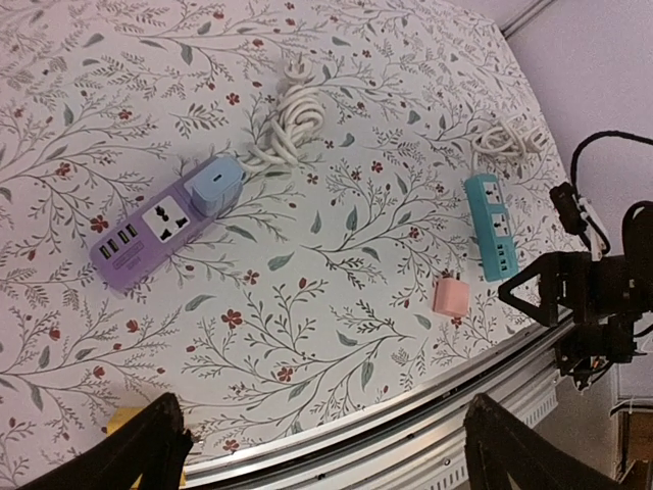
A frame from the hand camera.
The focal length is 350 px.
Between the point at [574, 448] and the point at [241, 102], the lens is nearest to the point at [241, 102].
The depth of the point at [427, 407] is 38.7 cm.
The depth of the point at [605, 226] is 62.5 cm.
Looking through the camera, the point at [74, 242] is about 28.0 cm away.
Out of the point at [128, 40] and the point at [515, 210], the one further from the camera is the point at [515, 210].
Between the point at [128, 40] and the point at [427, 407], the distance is 59.6 cm.
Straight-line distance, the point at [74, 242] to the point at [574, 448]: 88.7 cm.
